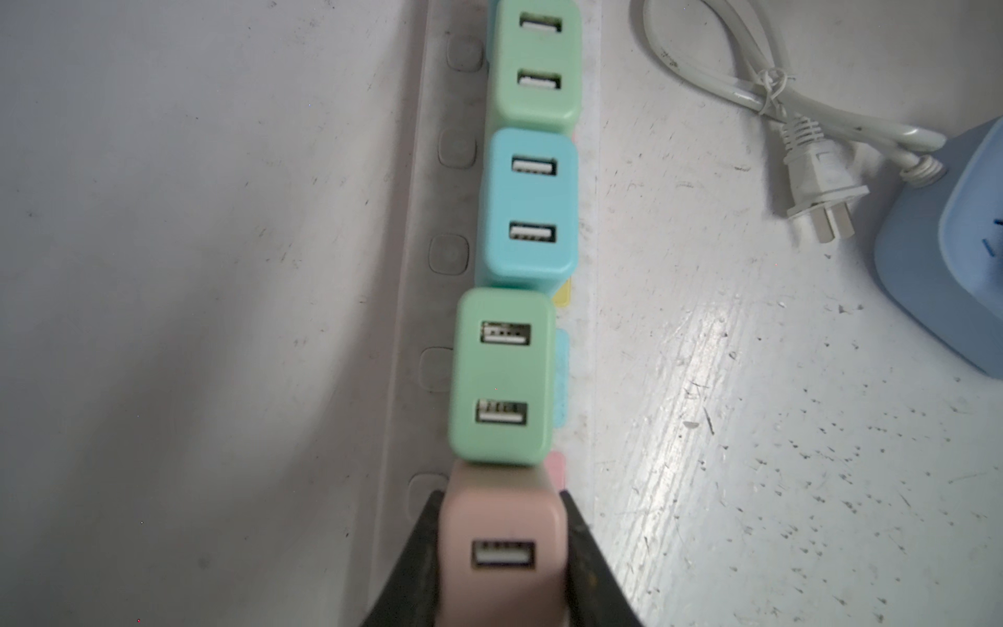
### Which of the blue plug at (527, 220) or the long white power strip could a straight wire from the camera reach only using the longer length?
the long white power strip

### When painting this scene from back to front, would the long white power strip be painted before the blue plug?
yes

